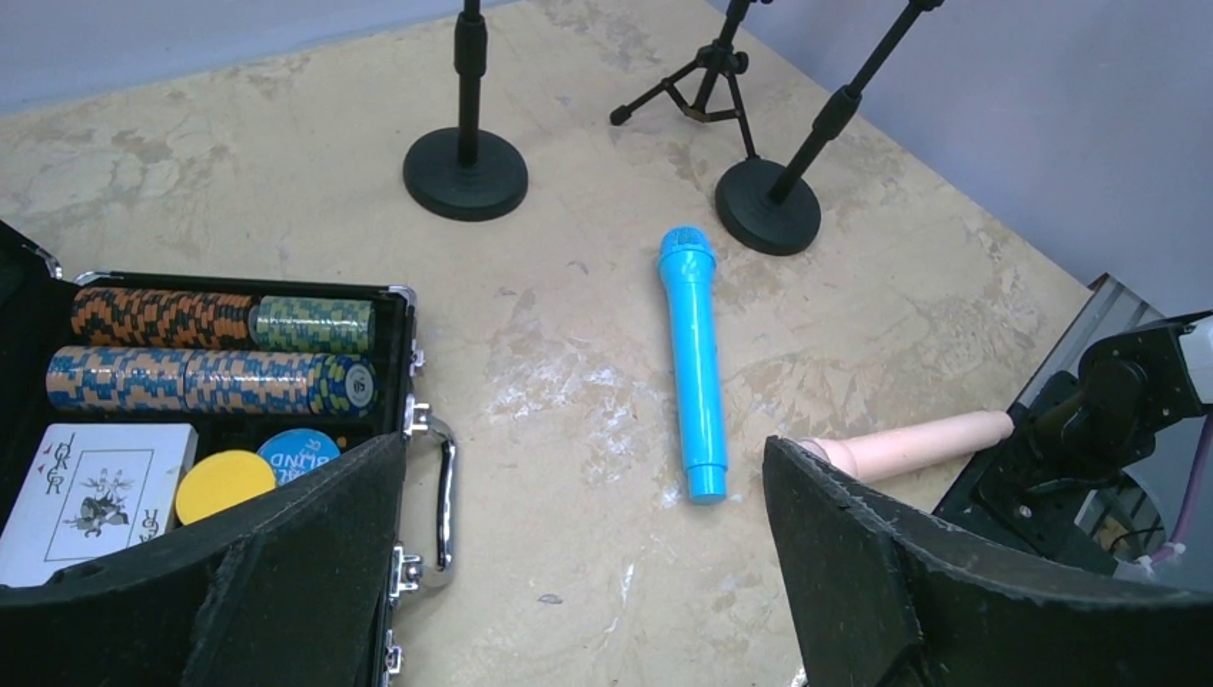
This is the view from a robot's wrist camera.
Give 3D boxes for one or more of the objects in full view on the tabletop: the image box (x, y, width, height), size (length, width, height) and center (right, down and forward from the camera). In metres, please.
- blue toy microphone: [658, 226, 70, 279]; [0.223, 0.041, 0.047]; [0.068, 0.012, 0.472] m

